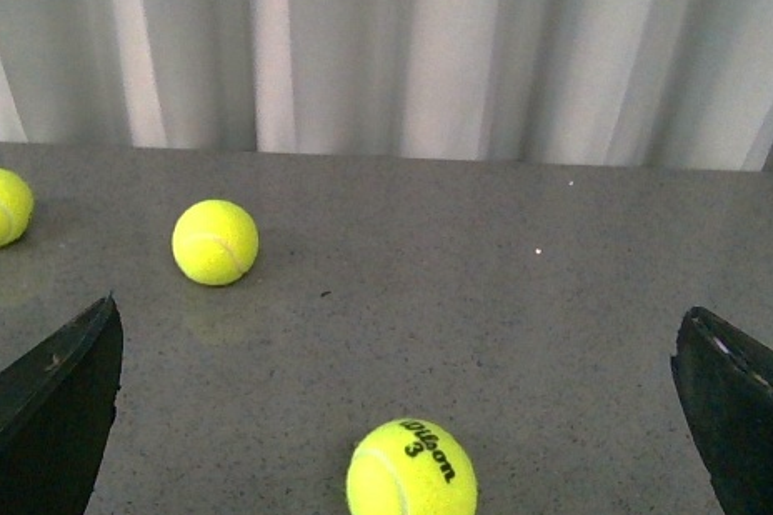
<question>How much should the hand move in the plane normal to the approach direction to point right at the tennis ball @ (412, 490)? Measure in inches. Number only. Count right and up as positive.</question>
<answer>1.1, -8.6</answer>
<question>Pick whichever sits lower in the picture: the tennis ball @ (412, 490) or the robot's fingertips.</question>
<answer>the tennis ball @ (412, 490)</answer>
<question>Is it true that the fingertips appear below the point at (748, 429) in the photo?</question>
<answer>no</answer>
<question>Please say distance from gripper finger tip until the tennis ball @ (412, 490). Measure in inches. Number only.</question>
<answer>9.9</answer>
